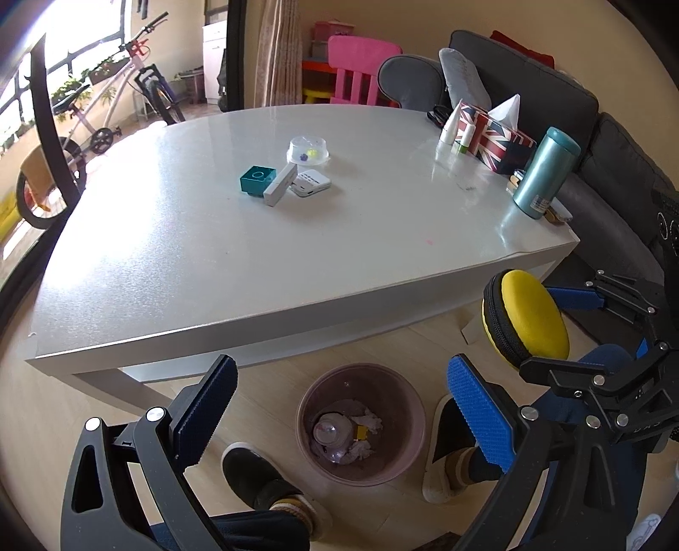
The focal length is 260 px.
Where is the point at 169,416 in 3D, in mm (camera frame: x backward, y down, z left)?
(-64, 43, 57)

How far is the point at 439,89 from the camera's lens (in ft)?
1.962

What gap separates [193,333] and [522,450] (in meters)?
0.216

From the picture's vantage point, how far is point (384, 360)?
65.9 centimetres

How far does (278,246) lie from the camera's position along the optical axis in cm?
23.5

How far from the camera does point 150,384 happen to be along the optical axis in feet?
1.669

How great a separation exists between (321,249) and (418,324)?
0.564 metres

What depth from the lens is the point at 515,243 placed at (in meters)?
0.296

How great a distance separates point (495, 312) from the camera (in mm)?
130

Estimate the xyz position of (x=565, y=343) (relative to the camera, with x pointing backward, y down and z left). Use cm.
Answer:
(-12.0, 3.6, -14.2)

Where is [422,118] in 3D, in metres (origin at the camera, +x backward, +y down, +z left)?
(-0.568, -0.453, -0.211)

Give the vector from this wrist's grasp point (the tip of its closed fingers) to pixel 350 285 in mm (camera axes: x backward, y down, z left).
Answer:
(-90, -37, -6)

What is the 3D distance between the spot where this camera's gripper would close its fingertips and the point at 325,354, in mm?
539

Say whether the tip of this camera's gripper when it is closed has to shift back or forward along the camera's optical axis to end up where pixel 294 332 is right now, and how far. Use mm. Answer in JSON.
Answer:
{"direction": "forward", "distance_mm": 101}

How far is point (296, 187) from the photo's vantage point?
11.08 inches

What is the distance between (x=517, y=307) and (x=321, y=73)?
164.7cm

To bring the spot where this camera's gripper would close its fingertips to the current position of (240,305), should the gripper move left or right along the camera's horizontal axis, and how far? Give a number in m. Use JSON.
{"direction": "left", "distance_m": 0.081}

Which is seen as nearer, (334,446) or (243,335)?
(243,335)

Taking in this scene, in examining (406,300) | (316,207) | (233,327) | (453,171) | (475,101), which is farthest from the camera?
(475,101)

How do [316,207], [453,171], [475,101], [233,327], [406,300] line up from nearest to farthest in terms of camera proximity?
[233,327] < [406,300] < [316,207] < [453,171] < [475,101]

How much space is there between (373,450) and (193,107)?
2772 mm

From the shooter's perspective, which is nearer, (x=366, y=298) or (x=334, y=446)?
(x=366, y=298)

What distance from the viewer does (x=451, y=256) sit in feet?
0.851

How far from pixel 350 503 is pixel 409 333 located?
47.9cm

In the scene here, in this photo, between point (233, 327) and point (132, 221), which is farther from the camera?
point (132, 221)

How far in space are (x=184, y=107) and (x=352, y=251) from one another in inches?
105.21

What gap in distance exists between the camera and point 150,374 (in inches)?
13.75
